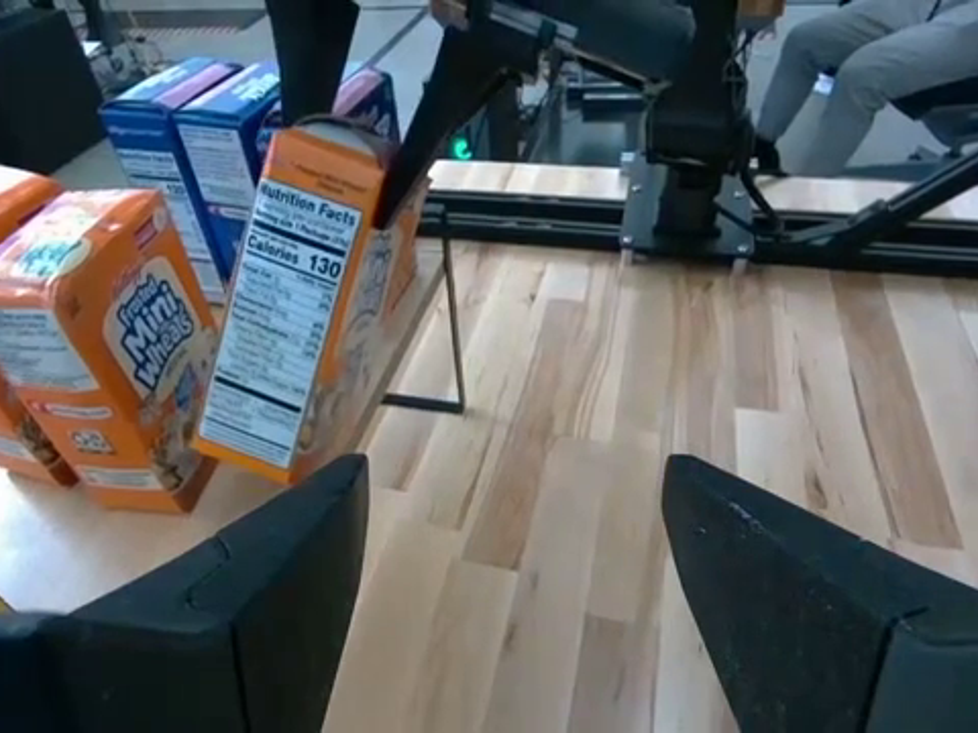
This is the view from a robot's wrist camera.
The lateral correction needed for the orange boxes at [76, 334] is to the left.
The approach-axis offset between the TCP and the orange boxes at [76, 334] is 11.5 centimetres.
